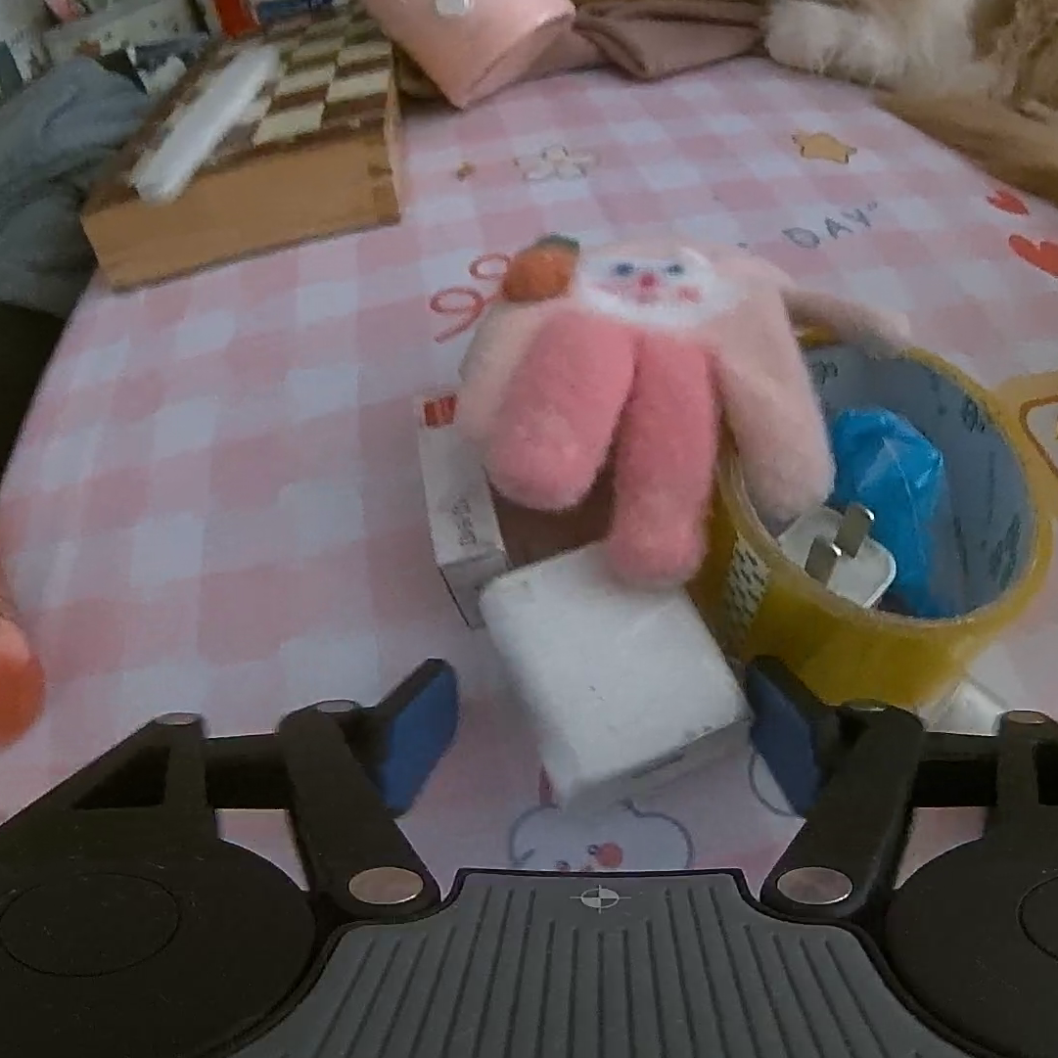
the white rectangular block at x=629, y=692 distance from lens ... 14.2 centimeters
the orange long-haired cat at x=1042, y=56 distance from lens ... 31.3 centimeters
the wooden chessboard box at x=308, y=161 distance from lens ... 26.0 centimeters
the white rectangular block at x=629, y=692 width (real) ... 4.0 centimeters
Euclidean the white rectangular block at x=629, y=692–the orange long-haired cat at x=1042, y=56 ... 42.2 centimeters
